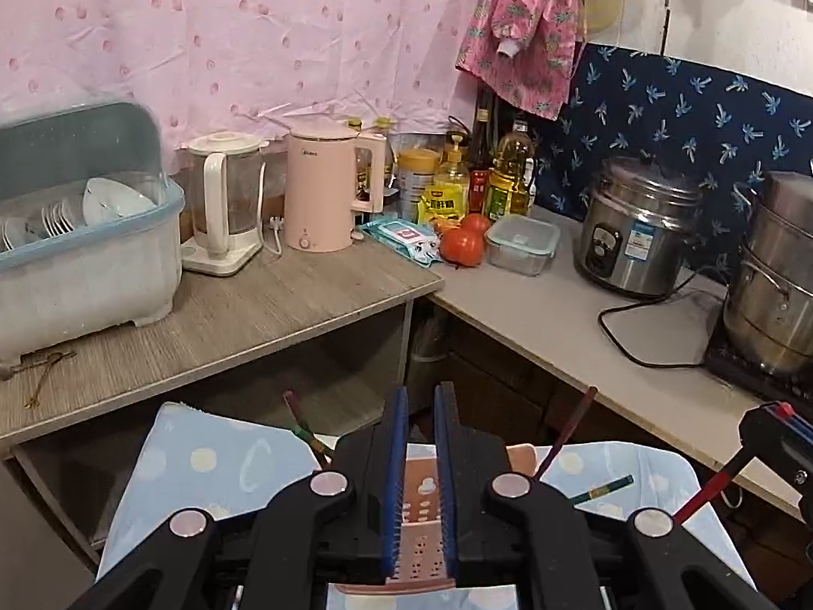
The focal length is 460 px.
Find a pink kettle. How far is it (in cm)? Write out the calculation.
Position in the image: (323, 194)
Edge pixels: (287, 187), (385, 188)
Span in the image = √((385 - 287)² + (188 - 187)²) = 98 px
Real span ≈ 18.9 cm
Depth = focal length · real span / span in the image = 460 · 18.9 / 98 = 88.7 cm
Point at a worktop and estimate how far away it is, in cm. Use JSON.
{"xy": [271, 313], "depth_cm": 68.1}
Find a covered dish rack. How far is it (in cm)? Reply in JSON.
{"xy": [61, 239], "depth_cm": 43.5}
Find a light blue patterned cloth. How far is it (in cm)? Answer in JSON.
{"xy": [196, 463], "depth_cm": 46.6}
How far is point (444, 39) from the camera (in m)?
1.112
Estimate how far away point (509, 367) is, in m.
0.924
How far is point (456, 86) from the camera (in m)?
1.183
